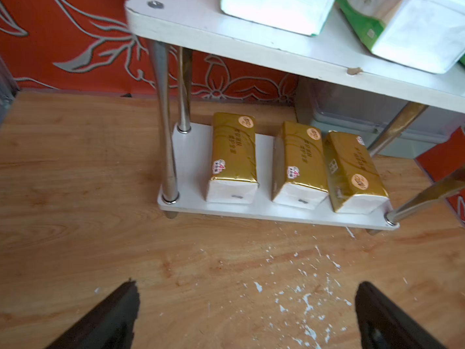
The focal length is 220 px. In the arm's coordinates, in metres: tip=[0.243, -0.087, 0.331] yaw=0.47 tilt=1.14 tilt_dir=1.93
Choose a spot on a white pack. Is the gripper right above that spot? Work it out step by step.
White pack: at (417, 21)
Where the gripper would land: (194, 332)
Error right in the image ~ 0.136 m
Error up in the image ~ 0.188 m
Image right, in the arm's axes = (cos(yaw), sin(yaw)) = (cos(0.47), sin(0.47)) = (0.892, 0.453)
Image up, in the arm's axes = (-sin(yaw), cos(yaw)) = (-0.453, 0.892)
Move = error right * image right + error up * image up = 0.136 * (0.892, 0.453) + 0.188 * (-0.453, 0.892) = (0.036, 0.229) m
Target = tip + move = (0.243, -0.087) + (0.036, 0.229) = (0.279, 0.142) m
Distance to move = sqrt(0.036**2 + 0.229**2) = 0.232 m
Lined up (within 0.02 m)? 0.232 >= 0.02, so no
